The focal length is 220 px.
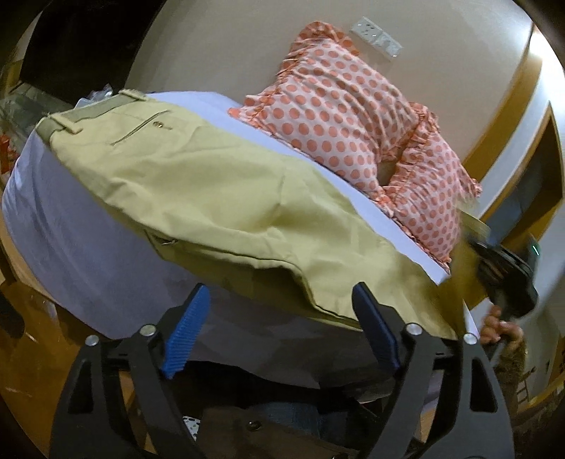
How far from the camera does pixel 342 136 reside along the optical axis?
51.0cm

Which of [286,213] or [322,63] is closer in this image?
[286,213]

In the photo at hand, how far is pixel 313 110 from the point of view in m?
0.475

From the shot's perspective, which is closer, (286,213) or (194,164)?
(194,164)

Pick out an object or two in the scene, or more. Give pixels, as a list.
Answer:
- wooden floor (42, 328)
- bed (71, 226)

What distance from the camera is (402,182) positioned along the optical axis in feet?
2.085

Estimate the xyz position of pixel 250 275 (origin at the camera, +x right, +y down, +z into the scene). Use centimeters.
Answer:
(-2.3, 3.2, 15.1)

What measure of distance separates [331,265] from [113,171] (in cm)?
21.6

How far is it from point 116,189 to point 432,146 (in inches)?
32.22

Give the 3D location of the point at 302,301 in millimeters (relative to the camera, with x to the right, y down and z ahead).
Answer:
(17, 56, 165)

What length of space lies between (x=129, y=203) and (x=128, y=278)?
0.106 metres

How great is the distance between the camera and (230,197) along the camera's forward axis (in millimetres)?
166

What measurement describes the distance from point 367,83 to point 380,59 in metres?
0.157

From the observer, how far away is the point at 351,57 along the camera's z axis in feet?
1.527

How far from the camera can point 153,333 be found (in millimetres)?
64

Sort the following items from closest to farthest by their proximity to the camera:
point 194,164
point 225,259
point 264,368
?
1. point 225,259
2. point 194,164
3. point 264,368

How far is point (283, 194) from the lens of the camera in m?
0.202

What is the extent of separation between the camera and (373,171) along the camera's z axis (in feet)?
1.899
